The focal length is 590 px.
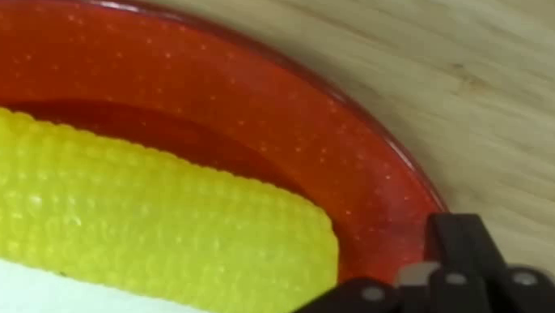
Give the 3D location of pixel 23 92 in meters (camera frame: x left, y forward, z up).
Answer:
(0.072, 0.182, 0.018)

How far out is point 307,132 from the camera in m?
0.179

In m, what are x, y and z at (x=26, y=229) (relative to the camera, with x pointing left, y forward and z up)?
(0.068, 0.173, -0.020)

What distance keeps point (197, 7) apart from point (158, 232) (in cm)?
6.5

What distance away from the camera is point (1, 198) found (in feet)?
0.561

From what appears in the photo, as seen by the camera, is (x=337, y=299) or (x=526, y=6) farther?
(x=526, y=6)

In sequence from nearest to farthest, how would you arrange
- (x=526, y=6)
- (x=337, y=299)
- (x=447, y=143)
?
(x=337, y=299) < (x=526, y=6) < (x=447, y=143)

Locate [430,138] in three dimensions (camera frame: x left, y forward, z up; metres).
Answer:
(-0.050, 0.191, 0.006)

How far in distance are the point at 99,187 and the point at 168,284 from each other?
0.113ft

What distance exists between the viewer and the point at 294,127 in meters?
0.179

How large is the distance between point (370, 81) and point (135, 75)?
0.226 feet

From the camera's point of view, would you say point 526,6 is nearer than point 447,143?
Yes

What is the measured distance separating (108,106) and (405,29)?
3.55 inches

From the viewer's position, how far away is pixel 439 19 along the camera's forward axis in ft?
0.557

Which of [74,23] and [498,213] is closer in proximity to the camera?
[74,23]

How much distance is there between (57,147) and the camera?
6.86 inches

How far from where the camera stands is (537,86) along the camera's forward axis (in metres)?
0.177

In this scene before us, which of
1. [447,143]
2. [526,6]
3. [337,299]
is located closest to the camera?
[337,299]

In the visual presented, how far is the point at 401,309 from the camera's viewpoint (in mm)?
121

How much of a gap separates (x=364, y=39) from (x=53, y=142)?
93mm

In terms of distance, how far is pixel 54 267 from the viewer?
179mm

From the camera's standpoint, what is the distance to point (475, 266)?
130 millimetres

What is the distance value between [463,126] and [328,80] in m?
0.047
